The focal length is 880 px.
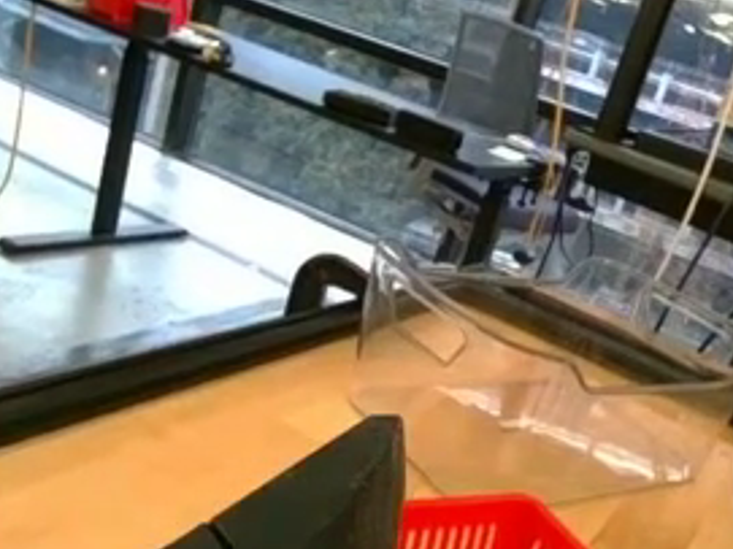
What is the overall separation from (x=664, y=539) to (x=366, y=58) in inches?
138.43

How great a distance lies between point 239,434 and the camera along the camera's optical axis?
497mm

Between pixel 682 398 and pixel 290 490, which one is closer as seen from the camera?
pixel 290 490

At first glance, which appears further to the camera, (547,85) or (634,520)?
(547,85)

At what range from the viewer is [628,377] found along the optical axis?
2.488 ft

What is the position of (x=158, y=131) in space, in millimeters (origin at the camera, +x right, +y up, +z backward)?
(-993, 695, -4468)

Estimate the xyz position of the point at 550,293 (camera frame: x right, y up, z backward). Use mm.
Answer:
(176, -18, -820)

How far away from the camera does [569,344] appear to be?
2.609ft

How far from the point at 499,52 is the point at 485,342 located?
2.885 metres

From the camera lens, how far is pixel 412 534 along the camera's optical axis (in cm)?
36.1

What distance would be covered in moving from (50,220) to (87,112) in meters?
1.425

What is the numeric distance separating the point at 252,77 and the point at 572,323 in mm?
1759

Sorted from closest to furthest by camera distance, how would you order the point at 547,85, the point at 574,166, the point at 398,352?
the point at 398,352
the point at 574,166
the point at 547,85

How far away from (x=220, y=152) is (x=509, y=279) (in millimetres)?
3620

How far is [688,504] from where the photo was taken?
55.4cm

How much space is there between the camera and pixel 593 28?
3317 mm

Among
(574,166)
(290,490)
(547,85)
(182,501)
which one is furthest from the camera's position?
(547,85)

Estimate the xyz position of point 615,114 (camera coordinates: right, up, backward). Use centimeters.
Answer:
(37.4, 23.9, -128.3)

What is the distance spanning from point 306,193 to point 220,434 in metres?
3.610

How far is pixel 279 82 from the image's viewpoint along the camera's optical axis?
2.409 m

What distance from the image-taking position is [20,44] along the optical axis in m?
4.931

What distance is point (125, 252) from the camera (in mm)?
3284

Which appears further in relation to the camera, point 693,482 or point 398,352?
point 693,482
